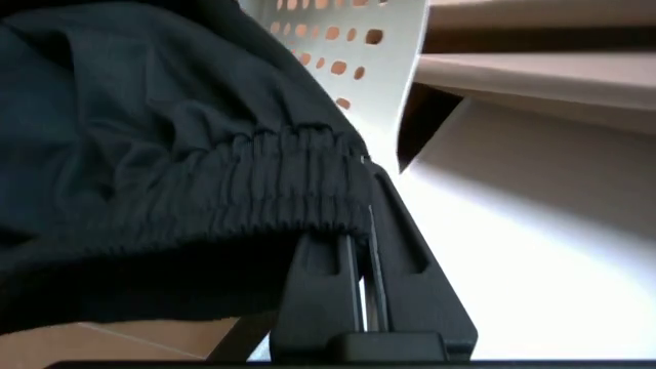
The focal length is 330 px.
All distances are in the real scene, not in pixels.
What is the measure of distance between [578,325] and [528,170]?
0.223 meters

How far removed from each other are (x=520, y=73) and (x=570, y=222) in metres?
0.203

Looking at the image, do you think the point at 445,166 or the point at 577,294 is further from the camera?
the point at 445,166

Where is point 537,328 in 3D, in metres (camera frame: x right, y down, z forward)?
(0.251, 0.169, 0.384)

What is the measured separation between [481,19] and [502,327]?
388mm

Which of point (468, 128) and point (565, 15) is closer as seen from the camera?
point (565, 15)

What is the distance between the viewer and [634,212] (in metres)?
0.384

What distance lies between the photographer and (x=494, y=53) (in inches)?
16.95

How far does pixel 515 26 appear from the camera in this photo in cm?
39.4

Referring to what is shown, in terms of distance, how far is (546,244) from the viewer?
424 mm

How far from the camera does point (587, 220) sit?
0.409 metres

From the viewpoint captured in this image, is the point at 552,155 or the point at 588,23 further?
the point at 552,155

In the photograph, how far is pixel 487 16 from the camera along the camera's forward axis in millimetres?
406

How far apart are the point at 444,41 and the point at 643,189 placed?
1.026ft

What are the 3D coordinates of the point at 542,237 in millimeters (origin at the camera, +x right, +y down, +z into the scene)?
(289, 69, 432)

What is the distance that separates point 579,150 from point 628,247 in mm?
151

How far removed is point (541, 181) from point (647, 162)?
113 millimetres

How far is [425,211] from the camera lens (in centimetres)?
56.5

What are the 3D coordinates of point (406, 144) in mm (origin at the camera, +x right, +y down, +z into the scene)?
(169, -85, 683)

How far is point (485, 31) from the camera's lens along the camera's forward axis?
425mm

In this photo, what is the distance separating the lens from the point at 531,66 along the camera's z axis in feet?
1.259
